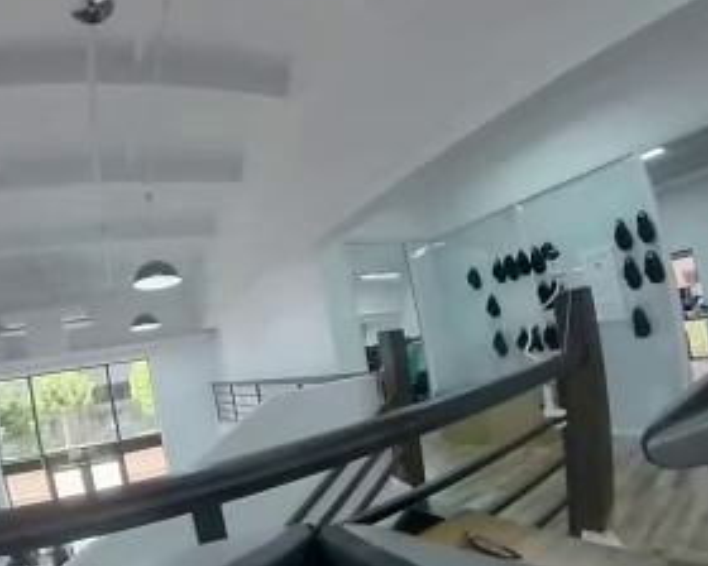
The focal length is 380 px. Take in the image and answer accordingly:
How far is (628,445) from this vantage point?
2681 mm

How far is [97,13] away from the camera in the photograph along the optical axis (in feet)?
4.42

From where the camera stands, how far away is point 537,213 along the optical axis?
3649mm

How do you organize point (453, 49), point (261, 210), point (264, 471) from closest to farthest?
1. point (264, 471)
2. point (453, 49)
3. point (261, 210)

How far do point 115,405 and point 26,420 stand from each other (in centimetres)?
152.6

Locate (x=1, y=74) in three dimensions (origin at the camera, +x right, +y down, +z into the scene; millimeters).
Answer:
(-2581, -1720, 2070)

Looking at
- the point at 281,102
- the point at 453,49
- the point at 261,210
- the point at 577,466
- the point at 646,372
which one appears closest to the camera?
the point at 577,466

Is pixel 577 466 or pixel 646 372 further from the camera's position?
pixel 646 372

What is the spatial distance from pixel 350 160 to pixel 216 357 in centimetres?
431.7

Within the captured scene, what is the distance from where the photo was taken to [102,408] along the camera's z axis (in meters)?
4.98

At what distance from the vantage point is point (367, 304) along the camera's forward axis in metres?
4.48

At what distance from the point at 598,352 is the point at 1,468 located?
24.946 feet

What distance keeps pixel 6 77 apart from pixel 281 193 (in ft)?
8.70

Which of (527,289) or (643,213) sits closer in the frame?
(643,213)

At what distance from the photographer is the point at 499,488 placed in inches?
97.76

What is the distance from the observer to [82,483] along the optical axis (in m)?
4.53

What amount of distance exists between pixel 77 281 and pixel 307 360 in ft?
13.55

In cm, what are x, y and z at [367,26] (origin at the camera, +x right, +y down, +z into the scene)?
(13.5, -186.6, 258.7)

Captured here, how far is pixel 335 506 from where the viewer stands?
2.16 m

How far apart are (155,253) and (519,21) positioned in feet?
18.77

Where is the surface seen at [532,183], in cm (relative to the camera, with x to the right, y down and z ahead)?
(164.0, -94.1, 343.1)

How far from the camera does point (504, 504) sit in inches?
42.28
